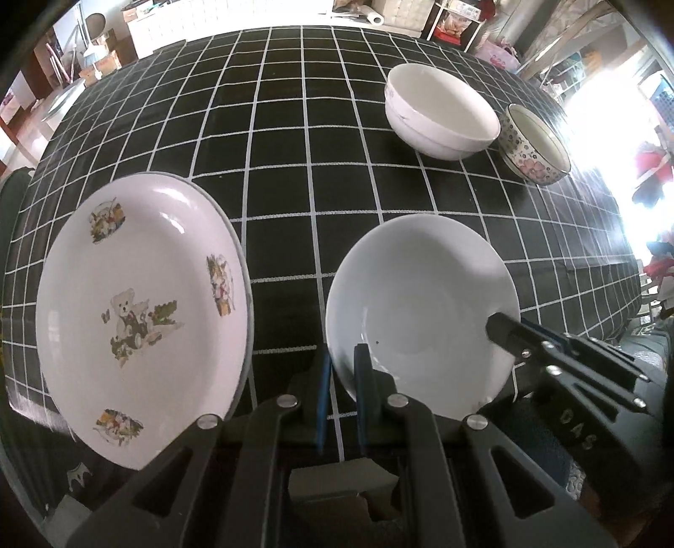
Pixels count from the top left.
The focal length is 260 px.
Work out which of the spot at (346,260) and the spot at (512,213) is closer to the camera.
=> The spot at (346,260).
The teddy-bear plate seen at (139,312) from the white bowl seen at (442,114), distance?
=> ~0.313 metres.
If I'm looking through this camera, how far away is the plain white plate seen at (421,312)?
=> ~0.166 metres.
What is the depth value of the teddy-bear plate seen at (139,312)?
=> ~0.130 metres.
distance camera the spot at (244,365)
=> ~0.116 metres.
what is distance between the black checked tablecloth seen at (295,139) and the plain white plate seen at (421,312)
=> ~0.178 metres.
